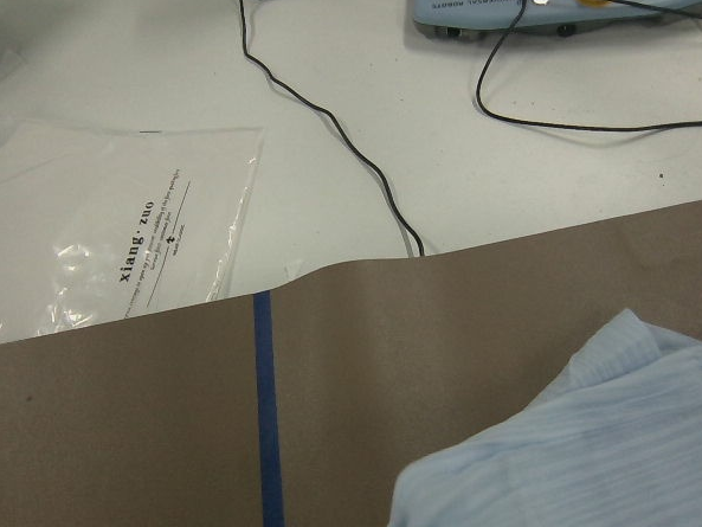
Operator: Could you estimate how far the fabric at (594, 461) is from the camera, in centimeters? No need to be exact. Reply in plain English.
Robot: The fabric at (594, 461) has a depth from the camera of 23 centimeters.
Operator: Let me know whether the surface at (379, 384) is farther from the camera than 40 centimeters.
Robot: No
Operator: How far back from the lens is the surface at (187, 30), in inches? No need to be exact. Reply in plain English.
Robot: In camera coordinates, the surface at (187, 30) has a depth of 26 inches.
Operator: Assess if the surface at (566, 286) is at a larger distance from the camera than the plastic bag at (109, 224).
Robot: No
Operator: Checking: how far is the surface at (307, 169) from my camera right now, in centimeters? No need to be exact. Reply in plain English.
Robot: The surface at (307, 169) appears at a camera distance of 51 centimeters.
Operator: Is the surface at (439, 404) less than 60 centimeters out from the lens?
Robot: Yes
